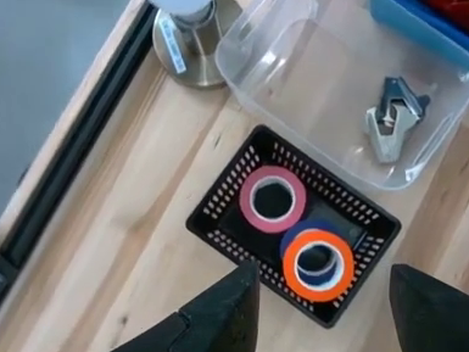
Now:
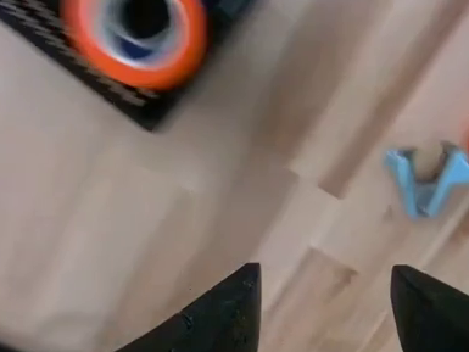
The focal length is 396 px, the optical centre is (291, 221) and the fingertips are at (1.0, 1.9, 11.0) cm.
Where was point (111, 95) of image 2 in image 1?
[299, 307]
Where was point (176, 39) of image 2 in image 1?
[335, 272]
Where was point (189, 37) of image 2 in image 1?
[343, 270]
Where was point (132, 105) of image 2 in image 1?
[309, 311]
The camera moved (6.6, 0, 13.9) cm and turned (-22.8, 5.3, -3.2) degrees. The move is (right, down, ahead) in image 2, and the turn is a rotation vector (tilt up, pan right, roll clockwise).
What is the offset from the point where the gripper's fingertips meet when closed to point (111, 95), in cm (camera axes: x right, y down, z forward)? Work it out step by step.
Match in image 1: (299, 307)
Lens distortion: small
With the camera's turn undone = (299, 307) rotated by (22.8, -5.3, 3.2) degrees = (262, 147)
Disparity in x = 262 - 111 = 151 px
Pixels from centre = 262 - 291 = -29 px
Depth = (focal length * move right - pixels from centre * move ahead) / disparity = (396 * 6.6 - (-29) * 13.9) / 151 = (2613.6 - (-403.1)) / 151 = 3016.7 / 151 = 20.0 cm
Right of the camera = (x - centre x) * depth / focal length = (111 - 291) * 20.0 / 396 = -9.1 cm
Down from the camera = (y - centre y) * depth / focal length = (95 - 221) * 20.0 / 396 = -6.4 cm
Offset = (right, down, depth) - fingertips = (-9.1, -6.4, 20.0) - (1.0, 1.9, 11.0) = (-10.1, -8.3, 9.0) cm
Between the fingers? no
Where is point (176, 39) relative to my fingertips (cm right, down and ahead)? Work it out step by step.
Match in image 1: (335, 272)
Lens distortion: small
With the camera's turn undone = (335, 272) rotated by (22.8, -5.3, 3.2) degrees = (300, 113)
Disparity in x = 300 - 176 = 124 px
Pixels from centre = 300 - 291 = 9 px
Depth = (focal length * move right - pixels from centre * move ahead) / disparity = (396 * 6.6 - 9 * 13.9) / 124 = (2613.6 - 125.1) / 124 = 2488.5 / 124 = 20.1 cm
Right of the camera = (x - centre x) * depth / focal length = (176 - 291) * 20.1 / 396 = -5.8 cm
Down from the camera = (y - centre y) * depth / focal length = (39 - 221) * 20.1 / 396 = -9.2 cm
Offset = (right, down, depth) - fingertips = (-5.8, -9.2, 20.1) - (1.0, 1.9, 11.0) = (-6.8, -11.1, 9.1) cm
Between the fingers? no
